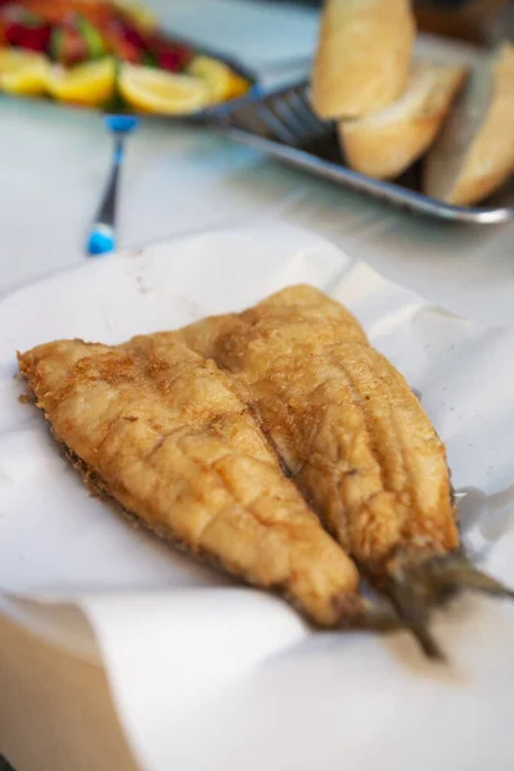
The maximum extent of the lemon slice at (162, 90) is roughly 64 mm.
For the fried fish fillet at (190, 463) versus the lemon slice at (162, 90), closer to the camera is the fried fish fillet.
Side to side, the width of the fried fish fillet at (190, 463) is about 67 mm.
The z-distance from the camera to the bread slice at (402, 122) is 764 mm.
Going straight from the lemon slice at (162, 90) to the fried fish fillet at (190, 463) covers 420 mm.
